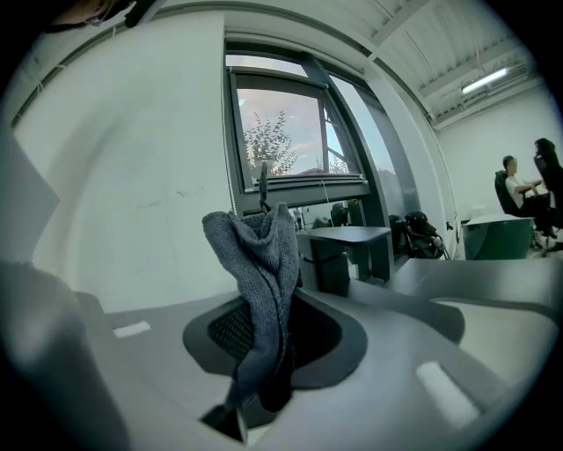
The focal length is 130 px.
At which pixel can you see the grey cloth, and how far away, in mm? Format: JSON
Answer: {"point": [259, 255], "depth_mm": 79}
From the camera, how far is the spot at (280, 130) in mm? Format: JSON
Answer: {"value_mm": 618}
